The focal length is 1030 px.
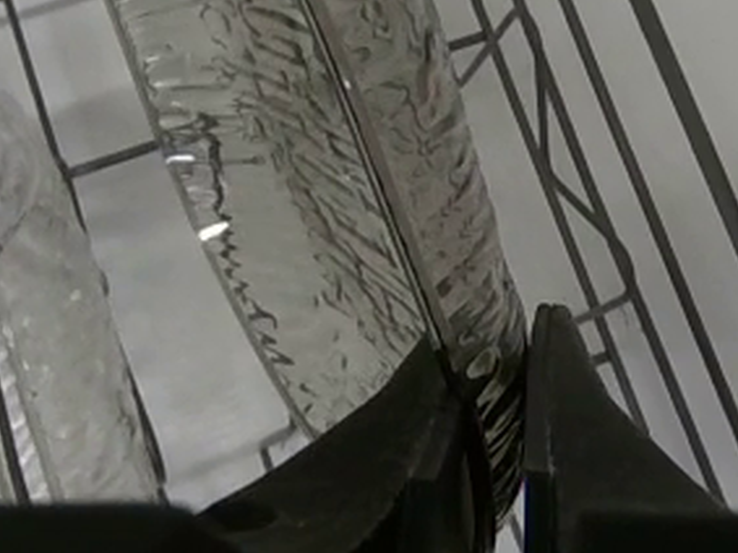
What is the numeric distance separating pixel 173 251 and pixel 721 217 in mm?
179

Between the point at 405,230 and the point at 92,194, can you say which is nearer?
the point at 405,230

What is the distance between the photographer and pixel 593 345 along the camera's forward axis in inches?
12.94

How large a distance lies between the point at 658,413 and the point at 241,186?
0.183 metres

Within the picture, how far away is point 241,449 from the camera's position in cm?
32.9

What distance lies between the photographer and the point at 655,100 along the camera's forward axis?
338mm

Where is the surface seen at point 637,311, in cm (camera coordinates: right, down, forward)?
(8.8, 1.2, 32.9)

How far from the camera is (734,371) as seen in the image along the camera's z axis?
1.072ft

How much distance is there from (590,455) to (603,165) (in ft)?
0.850

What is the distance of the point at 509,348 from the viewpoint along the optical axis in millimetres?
123

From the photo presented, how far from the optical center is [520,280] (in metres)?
0.332

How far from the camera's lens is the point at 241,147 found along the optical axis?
7.56 inches

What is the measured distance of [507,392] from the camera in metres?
0.115

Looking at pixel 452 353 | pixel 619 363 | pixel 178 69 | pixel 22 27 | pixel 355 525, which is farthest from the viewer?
pixel 22 27

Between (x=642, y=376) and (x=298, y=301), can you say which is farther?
(x=642, y=376)

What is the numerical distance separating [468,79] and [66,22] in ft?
0.432

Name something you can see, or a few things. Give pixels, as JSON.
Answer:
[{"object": "clear rounded-square plastic plate", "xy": [241, 24]}]

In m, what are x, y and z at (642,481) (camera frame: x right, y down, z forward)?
(0.022, 0.017, 0.082)
